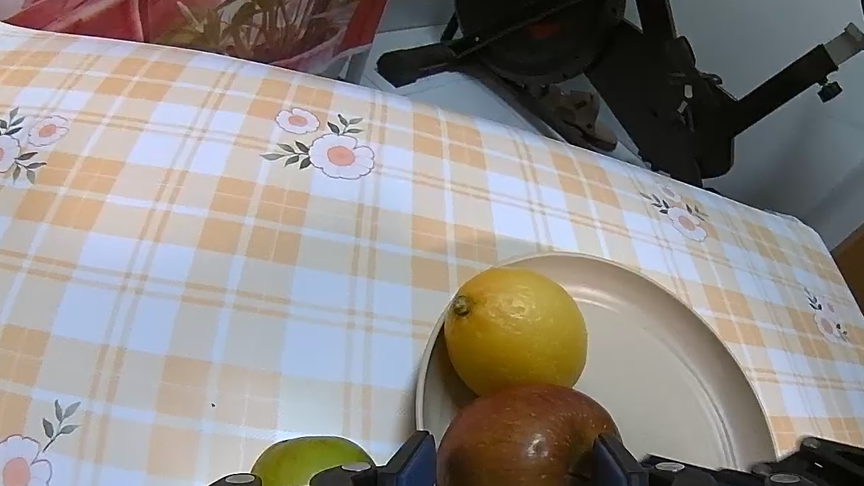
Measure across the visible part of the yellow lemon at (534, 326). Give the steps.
Actual size ~ 5.5 cm
Edge pixels: (444, 336), (584, 322)
Size in the image = sqrt((584 - 444)**2 + (336 - 322)**2) = 141 px
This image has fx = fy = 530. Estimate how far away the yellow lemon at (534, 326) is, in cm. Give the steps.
Distance from the camera = focal length * actual size / size in the image = 530 * 5.5 / 141 = 20.7 cm
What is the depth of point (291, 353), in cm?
20.4
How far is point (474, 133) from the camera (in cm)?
34.8
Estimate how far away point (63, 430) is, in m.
0.14
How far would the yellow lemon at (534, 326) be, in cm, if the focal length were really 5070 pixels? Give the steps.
Distance from the camera = focal length * actual size / size in the image = 5070 * 5.5 / 141 = 197.8 cm
